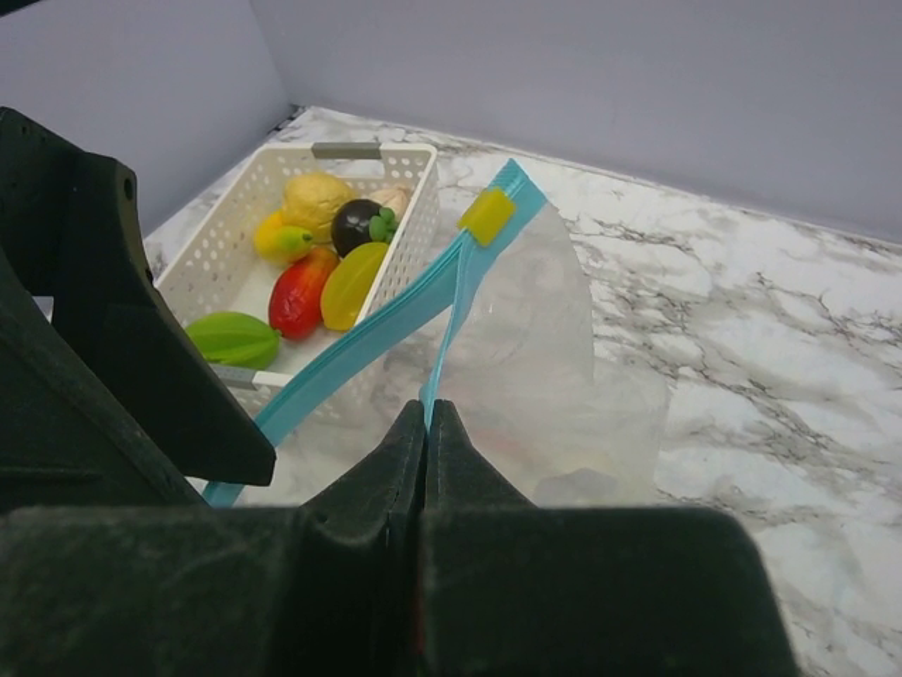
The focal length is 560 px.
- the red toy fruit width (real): 0.044 metres
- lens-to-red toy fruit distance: 0.497 metres
